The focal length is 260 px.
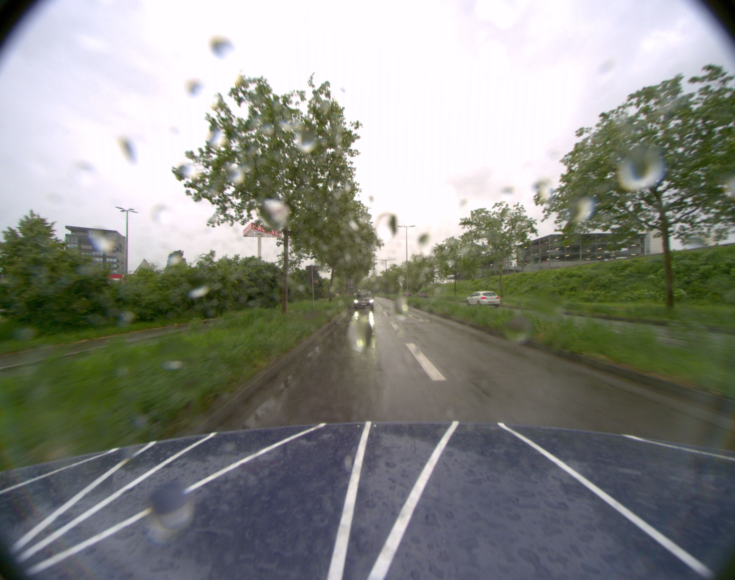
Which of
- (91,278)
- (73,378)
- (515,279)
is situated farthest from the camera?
(515,279)

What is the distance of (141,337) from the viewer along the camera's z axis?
1014 cm

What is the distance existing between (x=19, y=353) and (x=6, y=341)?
151cm

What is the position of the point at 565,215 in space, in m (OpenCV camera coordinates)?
(11.23, -4.43, 14.77)

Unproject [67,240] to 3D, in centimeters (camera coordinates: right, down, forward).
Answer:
(-1815, -316, 1555)

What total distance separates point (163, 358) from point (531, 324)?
353 inches

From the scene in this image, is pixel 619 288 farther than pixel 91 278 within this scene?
Yes

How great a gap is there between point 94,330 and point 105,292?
1587 mm

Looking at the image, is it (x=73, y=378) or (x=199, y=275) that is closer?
(x=73, y=378)

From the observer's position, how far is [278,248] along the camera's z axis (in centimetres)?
1326

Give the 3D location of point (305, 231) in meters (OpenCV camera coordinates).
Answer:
(-3.03, -2.94, 12.41)

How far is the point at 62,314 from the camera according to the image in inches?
359

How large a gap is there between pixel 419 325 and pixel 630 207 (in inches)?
535

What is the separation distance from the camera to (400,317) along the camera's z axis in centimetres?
1553

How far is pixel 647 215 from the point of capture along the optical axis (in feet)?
46.5

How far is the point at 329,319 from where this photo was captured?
12.3 meters

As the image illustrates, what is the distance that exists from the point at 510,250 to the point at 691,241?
52.5ft

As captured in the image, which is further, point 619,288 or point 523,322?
point 619,288

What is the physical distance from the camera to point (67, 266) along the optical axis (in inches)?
390

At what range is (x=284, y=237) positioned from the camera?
11930 mm

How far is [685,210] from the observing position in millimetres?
11136

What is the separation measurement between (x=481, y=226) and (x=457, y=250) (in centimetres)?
1446

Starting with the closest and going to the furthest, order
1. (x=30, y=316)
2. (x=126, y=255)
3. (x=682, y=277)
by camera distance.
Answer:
1. (x=30, y=316)
2. (x=682, y=277)
3. (x=126, y=255)
